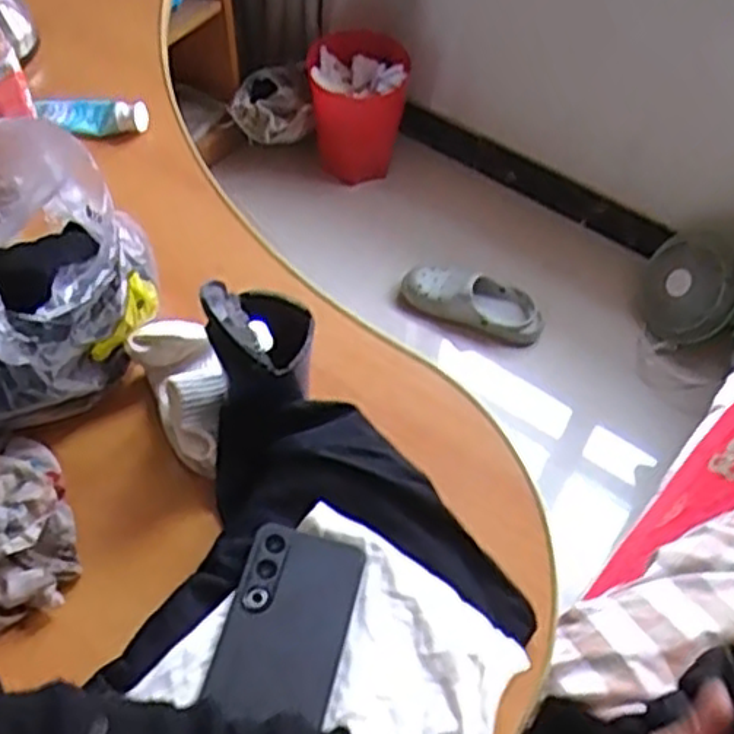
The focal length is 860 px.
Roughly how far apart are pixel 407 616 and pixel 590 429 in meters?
2.25

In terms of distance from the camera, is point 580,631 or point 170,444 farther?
point 580,631

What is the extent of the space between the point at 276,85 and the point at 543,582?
146.7 centimetres

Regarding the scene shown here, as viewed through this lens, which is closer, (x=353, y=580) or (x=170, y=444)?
(x=353, y=580)

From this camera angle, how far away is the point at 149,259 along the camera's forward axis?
0.71 metres

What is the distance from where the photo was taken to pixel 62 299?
567 millimetres

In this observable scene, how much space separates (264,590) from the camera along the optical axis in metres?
0.58

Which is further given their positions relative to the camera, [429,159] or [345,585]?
[429,159]

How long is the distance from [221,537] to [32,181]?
29.8cm

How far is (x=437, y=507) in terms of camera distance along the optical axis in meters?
0.64

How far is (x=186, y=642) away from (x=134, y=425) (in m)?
0.22

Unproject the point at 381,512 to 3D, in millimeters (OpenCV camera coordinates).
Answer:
(11, 109, 639)

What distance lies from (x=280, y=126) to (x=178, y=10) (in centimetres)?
36.0

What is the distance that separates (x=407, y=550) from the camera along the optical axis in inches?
24.72

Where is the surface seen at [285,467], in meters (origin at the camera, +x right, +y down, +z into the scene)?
(-0.062, 0.076, 0.649)

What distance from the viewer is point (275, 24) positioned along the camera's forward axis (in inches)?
78.13

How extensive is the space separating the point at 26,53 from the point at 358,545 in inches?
27.59

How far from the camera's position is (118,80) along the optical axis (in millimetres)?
1117

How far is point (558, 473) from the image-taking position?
289.7 cm

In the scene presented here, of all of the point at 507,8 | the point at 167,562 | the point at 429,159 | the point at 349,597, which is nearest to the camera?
the point at 349,597

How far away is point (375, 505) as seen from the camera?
640 mm

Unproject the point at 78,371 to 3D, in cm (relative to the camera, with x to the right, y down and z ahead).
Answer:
(-21.8, 0.3, 64.6)

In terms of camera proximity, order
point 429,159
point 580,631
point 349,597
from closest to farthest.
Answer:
point 349,597 → point 580,631 → point 429,159
